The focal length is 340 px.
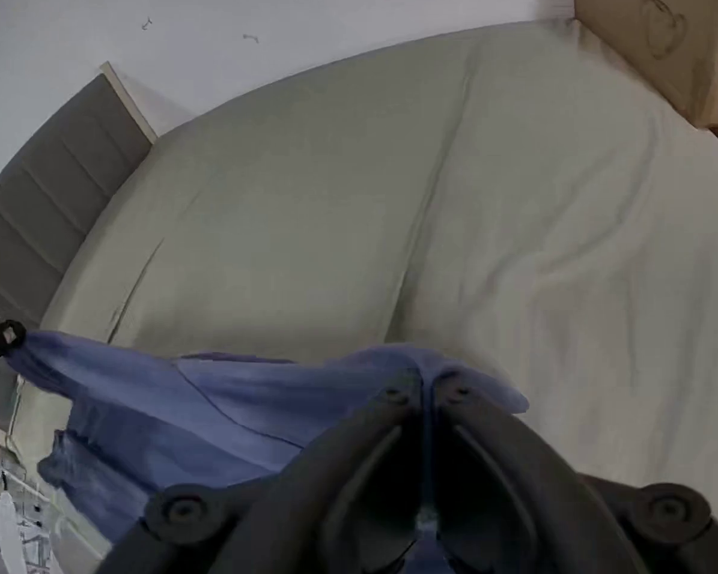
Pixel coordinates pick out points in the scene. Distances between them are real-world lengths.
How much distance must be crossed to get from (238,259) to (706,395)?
1.769 feet

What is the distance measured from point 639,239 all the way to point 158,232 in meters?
0.78

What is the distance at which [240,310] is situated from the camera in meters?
0.41

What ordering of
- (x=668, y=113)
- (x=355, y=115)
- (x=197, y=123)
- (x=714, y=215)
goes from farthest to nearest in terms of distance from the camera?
(x=197, y=123), (x=355, y=115), (x=668, y=113), (x=714, y=215)

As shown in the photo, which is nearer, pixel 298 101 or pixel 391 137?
pixel 391 137

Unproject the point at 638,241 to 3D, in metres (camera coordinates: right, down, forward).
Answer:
(0.267, -0.035, 0.250)

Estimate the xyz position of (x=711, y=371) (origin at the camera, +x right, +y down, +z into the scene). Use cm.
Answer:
(27.1, 8.5, 16.7)

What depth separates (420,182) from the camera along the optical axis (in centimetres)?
40.7

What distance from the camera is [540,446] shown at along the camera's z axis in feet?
0.21

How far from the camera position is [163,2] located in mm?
704

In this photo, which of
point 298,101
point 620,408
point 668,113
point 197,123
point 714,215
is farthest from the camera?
point 197,123

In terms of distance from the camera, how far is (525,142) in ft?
1.24

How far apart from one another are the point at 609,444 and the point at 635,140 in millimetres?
373

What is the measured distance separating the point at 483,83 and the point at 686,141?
0.36 metres

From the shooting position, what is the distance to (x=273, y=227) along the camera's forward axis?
18.50 inches

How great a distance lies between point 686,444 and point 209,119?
1.26 meters

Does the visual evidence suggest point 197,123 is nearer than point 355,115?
No

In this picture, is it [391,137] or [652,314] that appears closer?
[652,314]

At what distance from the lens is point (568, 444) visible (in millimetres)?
203

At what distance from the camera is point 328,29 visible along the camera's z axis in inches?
30.49

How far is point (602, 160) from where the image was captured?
0.31 meters

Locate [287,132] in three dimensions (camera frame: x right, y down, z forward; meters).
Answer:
(-0.155, -0.306, 0.641)

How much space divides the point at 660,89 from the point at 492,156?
354 mm
